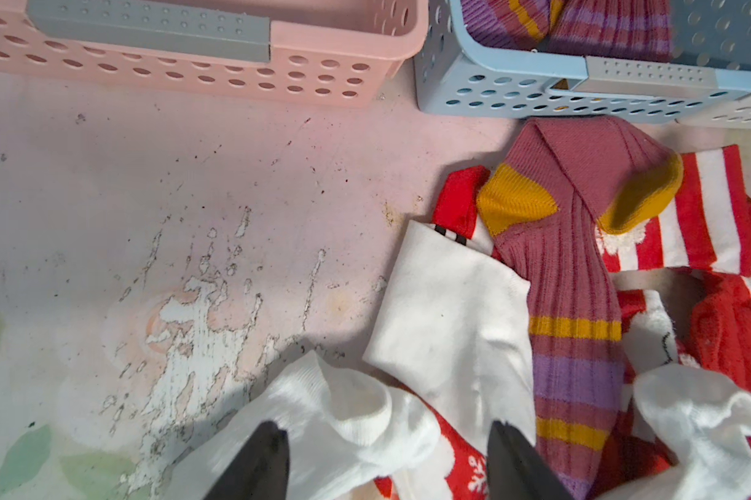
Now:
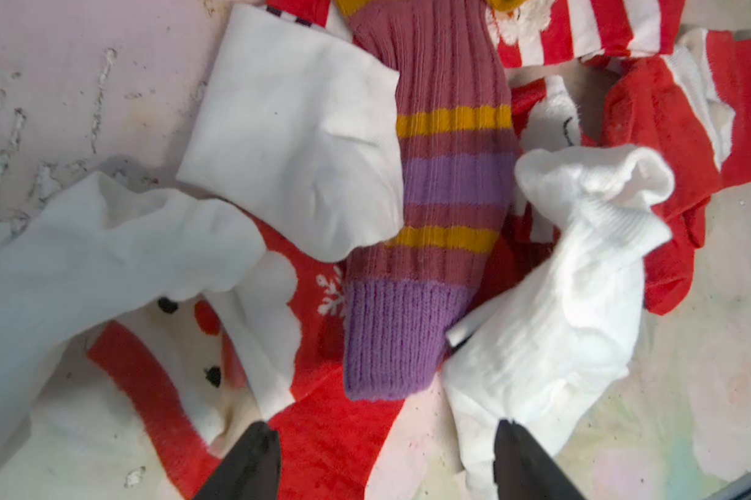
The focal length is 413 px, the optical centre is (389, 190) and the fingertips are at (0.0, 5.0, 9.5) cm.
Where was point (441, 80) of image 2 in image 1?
[564, 294]
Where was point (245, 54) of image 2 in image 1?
[420, 265]
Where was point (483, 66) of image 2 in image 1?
[598, 286]
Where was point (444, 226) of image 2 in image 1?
[567, 422]
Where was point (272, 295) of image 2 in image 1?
[434, 470]
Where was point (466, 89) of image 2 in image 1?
[584, 304]
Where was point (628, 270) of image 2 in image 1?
out of view
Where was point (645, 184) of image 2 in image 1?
[742, 419]
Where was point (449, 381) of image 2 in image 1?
out of view
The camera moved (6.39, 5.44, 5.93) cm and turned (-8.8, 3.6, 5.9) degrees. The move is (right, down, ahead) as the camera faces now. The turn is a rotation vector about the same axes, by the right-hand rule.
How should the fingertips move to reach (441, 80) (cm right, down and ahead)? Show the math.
Same point in image 1: (564, 294)
Lens distortion: small, but non-square pixels can throw off triangulation
Depth ~ 18.4 cm
Right of the camera ~ 2.3 cm
Down from the camera ~ -4.6 cm
From the fingertips = (right, down, depth) - fingertips = (2.3, -4.6, 18.4) - (0.0, 5.0, 9.5) = (2.3, -9.6, 8.9) cm
Would closing now pinch that exact spot? no
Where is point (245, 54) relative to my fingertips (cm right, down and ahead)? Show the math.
Same point in image 1: (420, 265)
Lens distortion: small
With the camera's turn undone = (420, 265) rotated by (8.8, -3.6, -5.9) degrees = (398, 199)
Parallax in x = 398 - 245 = 153 px
Pixels from centre = 398 - 389 = 9 px
Depth = (focal length * move right - pixels from centre * move ahead) / parallax = (413 * 6.39 - 9 * 5.93) / 153 = (2639.07 - 53.37) / 153 = 2585.7 / 153 = 16.9 cm
Right of the camera ~ -5.9 cm
Down from the camera ~ -5.2 cm
From the fingertips = (right, down, depth) - fingertips = (-5.9, -5.2, 16.9) - (0.0, 5.0, 9.5) = (-5.9, -10.2, 7.4) cm
Would closing now pinch that exact spot? no
